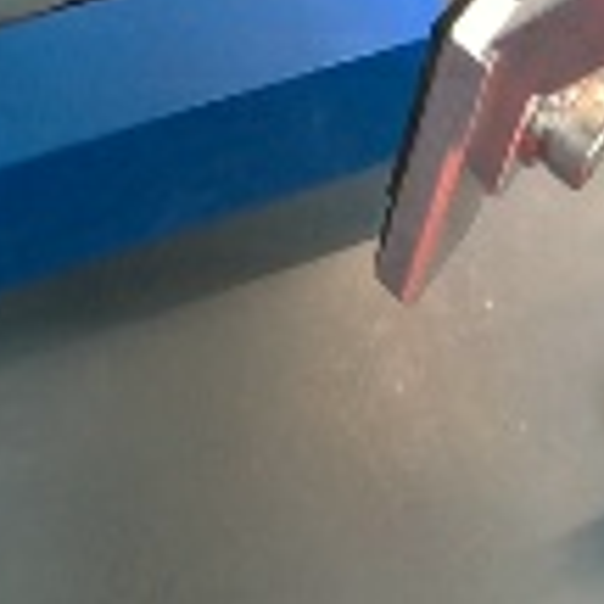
distance camera the spot at pixel (271, 69)
Roughly is fine. Say it as you would aloud. Answer: Twenty-three centimetres.
distance camera the spot at pixel (450, 411)
Roughly is fine. Say it as you would aloud. Answer: Twenty-three centimetres.
distance camera the spot at pixel (366, 433)
Roughly is fine. Say it as you would aloud. Answer: Twenty-three centimetres.
distance camera the spot at pixel (427, 366)
Roughly is fine. Say it as you would aloud. Answer: Twenty-four centimetres.
